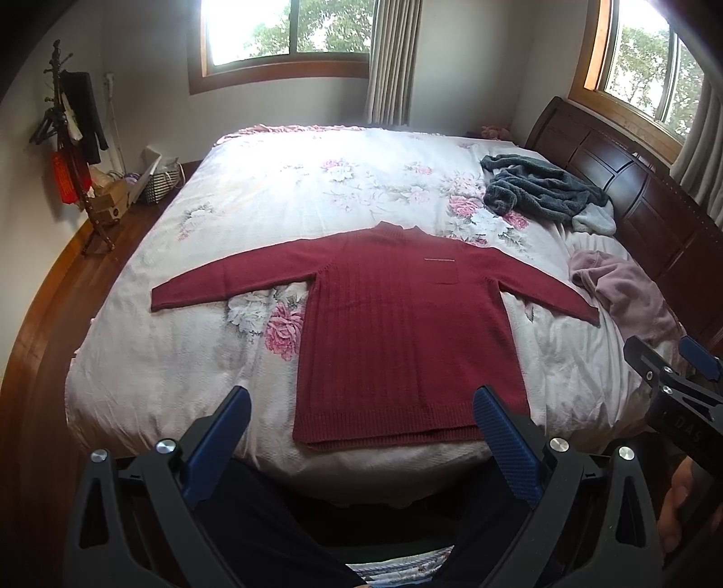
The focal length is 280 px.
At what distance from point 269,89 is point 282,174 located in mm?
1243

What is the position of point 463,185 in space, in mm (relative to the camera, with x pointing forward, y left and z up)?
(1031, -430, 510)

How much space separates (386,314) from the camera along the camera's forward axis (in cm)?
59.6

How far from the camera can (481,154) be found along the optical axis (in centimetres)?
126.0

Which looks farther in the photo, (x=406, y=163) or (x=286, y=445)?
(x=406, y=163)

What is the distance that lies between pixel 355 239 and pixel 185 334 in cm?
50.8

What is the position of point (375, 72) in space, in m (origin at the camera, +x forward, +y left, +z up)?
(1.381, -0.097, 1.590)

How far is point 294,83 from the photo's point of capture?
1.511 metres

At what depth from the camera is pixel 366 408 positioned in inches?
18.28

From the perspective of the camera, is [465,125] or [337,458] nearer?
[337,458]

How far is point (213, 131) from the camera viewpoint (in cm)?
168.5

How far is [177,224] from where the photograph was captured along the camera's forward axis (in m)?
0.771

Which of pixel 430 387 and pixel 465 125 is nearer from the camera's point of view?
pixel 430 387

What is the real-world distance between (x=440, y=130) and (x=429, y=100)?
282 mm

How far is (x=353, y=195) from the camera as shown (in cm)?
95.3

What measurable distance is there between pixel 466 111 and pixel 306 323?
2.141 meters

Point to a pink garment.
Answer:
(628, 289)

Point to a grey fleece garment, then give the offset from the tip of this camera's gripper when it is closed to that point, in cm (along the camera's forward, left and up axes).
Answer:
[537, 189], offset (77.4, -73.5, 52.2)

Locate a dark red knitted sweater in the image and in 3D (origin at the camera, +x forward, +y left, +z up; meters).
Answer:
(397, 325), at (0.579, -0.077, -0.039)

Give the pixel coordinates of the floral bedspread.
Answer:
[270,189]

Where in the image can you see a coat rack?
(58,90)

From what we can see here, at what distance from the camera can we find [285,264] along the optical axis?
0.669m
